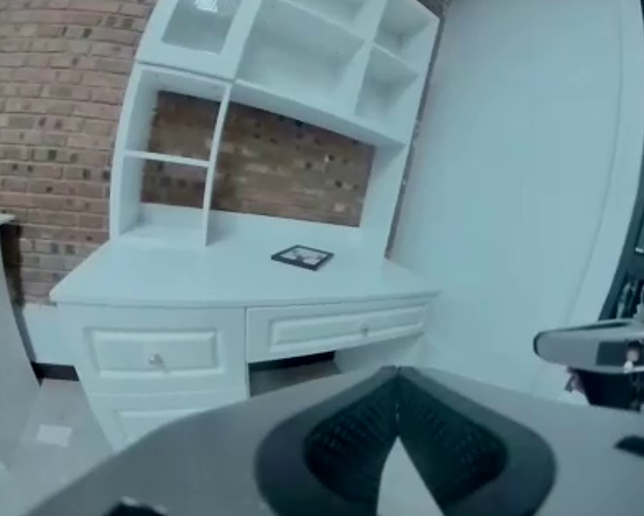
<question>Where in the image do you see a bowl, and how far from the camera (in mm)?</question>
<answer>Bowl not found</answer>
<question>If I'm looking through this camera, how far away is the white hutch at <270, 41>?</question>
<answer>829 mm</answer>
